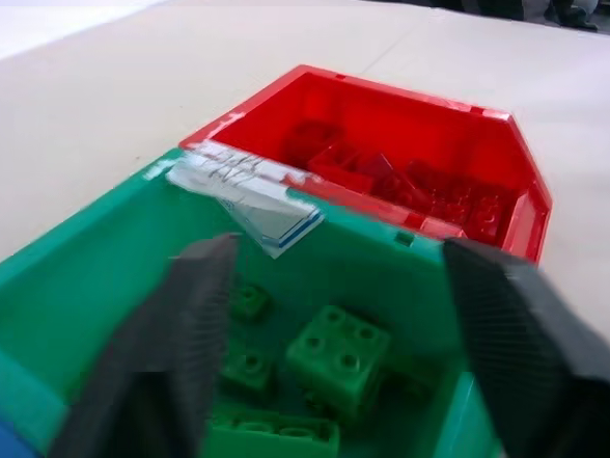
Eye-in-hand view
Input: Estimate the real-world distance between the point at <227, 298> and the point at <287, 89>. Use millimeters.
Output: They're about 208 mm apart.
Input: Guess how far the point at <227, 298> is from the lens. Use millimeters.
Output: The camera is 87 mm from the point at <227, 298>.
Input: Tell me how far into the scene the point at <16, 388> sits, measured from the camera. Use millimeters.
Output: It's 118 mm away.
